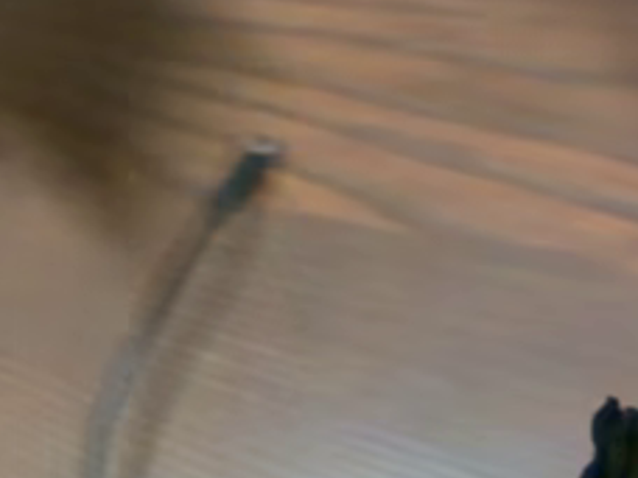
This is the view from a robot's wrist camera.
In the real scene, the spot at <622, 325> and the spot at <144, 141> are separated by 16.8 centimeters, point to point.
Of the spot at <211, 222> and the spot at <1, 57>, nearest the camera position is the spot at <211, 222>.
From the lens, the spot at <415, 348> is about 28.2 centimeters away.
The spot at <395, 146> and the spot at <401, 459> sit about 9.5 centimeters from each other.
